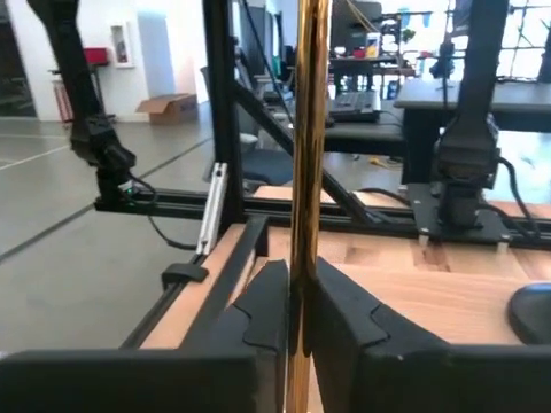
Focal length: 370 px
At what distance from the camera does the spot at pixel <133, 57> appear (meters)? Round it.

Roughly 5.0 m

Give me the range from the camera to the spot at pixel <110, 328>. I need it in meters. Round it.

Roughly 1.5 m

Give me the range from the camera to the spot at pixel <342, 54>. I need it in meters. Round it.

Roughly 3.5 m

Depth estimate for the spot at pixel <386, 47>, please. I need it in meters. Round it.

Roughly 3.5 m

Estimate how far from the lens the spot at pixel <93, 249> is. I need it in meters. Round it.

Roughly 2.1 m

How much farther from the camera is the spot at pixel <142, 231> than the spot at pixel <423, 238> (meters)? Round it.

Roughly 1.8 m

